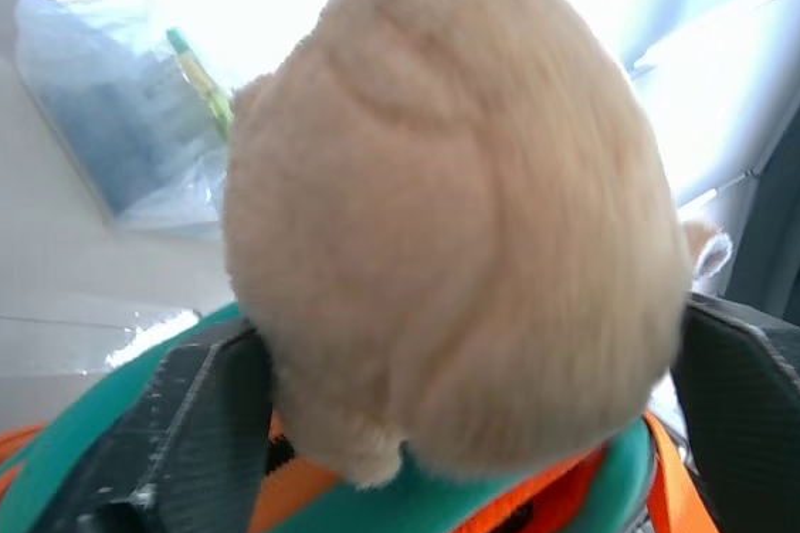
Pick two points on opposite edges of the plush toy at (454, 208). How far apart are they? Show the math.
Actual size ~ 6.6 cm
Edge pixels: (234, 290), (653, 135)
Size in the image = sqrt((653 - 234)**2 + (290 - 135)**2) = 447 px
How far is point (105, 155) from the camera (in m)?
0.47
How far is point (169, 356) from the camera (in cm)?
7.6
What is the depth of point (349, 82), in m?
0.08
